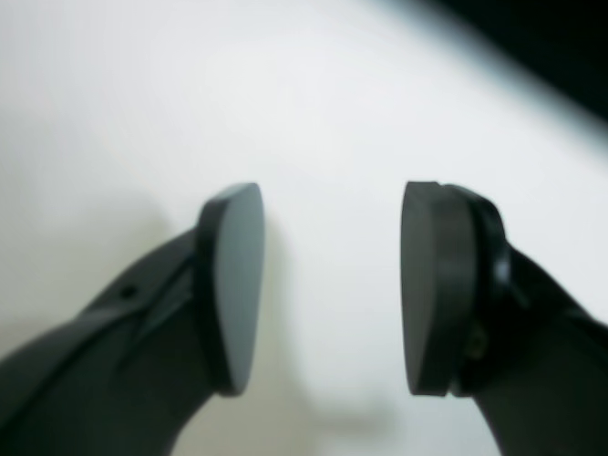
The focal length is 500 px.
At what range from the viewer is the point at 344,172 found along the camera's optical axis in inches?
8.51

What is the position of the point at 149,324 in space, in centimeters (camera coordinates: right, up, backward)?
(-2.4, -1.5, -8.1)

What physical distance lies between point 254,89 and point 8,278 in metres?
0.133

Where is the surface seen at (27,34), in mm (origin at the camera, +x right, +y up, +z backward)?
(-136, 96, -261)

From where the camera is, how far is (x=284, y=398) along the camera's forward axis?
0.624ft

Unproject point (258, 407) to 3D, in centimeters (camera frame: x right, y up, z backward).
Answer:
(-1.7, -6.9, -19.0)

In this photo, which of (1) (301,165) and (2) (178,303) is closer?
(2) (178,303)

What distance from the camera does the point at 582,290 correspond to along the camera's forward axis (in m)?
0.188

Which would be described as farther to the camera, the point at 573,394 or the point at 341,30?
the point at 341,30

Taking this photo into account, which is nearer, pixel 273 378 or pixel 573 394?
pixel 573 394

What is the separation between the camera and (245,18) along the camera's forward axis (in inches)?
9.73

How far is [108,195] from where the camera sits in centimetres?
22.5

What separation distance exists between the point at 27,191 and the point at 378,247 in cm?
15.7

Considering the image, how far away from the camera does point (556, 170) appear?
0.666 feet

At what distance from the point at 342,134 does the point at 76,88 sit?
5.09 inches

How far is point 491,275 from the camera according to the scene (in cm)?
8.3

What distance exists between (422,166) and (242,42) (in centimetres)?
10.7

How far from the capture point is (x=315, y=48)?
236 mm

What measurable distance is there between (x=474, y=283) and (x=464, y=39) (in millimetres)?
177

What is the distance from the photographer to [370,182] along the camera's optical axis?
21.2cm

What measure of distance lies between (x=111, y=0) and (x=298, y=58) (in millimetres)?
103
